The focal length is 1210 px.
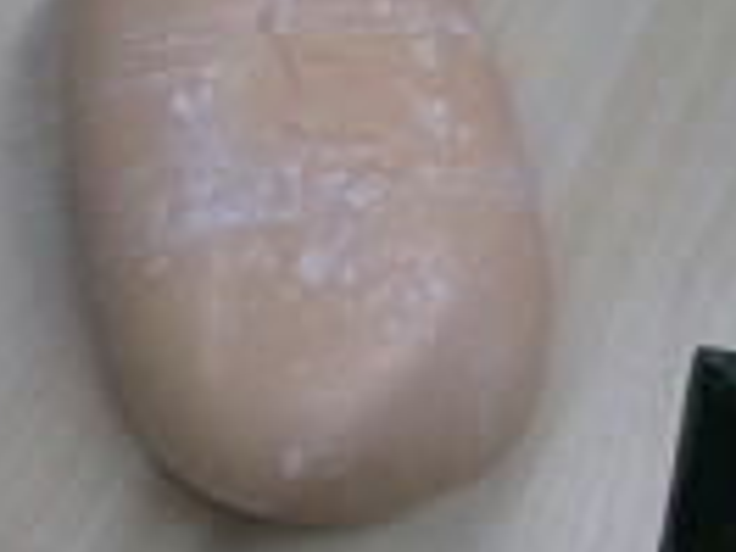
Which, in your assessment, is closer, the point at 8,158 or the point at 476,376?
the point at 476,376

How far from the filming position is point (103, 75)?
0.496ft

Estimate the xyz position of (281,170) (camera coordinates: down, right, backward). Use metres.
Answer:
(-0.012, -0.011, -0.145)

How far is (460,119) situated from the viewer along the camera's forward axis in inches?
6.10

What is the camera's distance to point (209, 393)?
137 millimetres

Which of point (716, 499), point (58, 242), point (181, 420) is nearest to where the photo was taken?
point (716, 499)

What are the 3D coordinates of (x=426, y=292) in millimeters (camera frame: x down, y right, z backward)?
(2, 6, -143)

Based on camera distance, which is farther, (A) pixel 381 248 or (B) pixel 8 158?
(B) pixel 8 158

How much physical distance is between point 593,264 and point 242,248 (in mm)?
62

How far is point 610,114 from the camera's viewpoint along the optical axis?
193mm

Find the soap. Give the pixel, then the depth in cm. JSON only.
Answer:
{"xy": [303, 192], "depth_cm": 14.4}

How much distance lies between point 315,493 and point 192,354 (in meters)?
0.02

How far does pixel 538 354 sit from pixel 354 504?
0.097 feet

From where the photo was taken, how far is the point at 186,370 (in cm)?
13.8

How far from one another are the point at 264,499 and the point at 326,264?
0.03m

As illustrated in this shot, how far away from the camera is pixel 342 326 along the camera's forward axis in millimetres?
139

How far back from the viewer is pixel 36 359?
0.16 m

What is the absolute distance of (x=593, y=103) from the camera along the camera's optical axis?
0.635 ft
